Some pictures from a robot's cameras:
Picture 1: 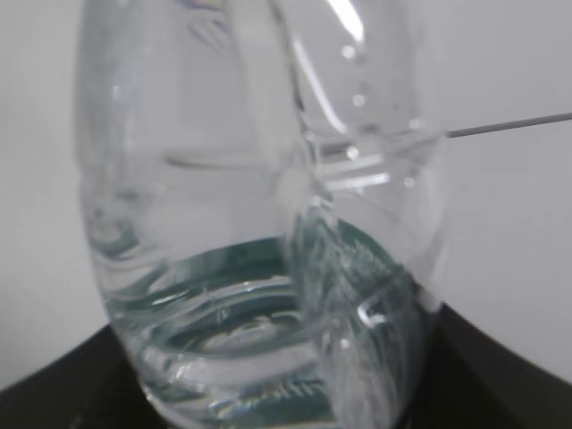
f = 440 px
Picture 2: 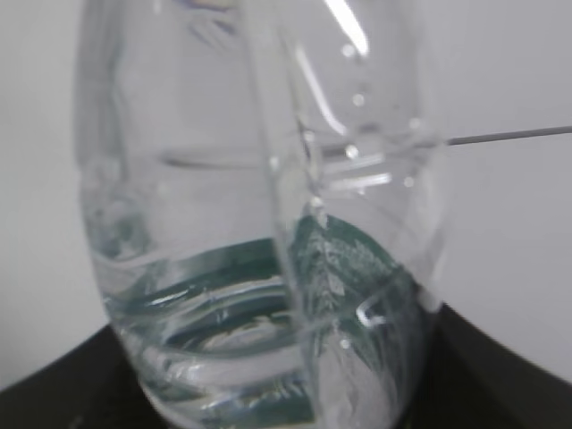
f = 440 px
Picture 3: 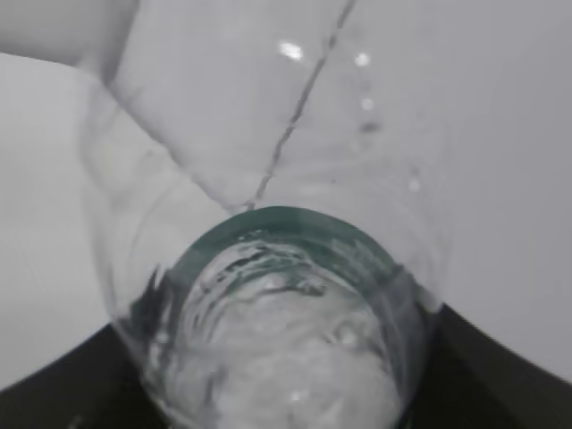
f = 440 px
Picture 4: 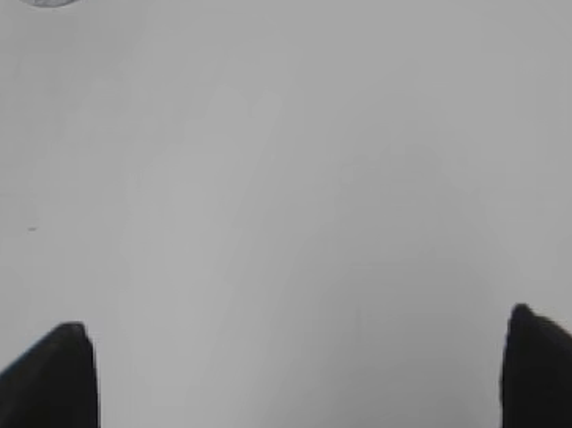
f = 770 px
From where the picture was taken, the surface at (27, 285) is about 38.0 cm away.
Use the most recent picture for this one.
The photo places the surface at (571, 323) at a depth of 35.2 cm.
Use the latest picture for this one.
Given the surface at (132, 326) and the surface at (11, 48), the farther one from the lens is the surface at (11, 48).
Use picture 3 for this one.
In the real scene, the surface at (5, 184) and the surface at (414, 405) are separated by 40.5 cm, point to point.
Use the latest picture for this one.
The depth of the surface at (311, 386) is 34.2 cm.
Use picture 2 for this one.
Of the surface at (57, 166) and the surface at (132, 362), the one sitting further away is the surface at (57, 166).
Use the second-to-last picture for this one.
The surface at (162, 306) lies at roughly 9.5 cm from the camera.
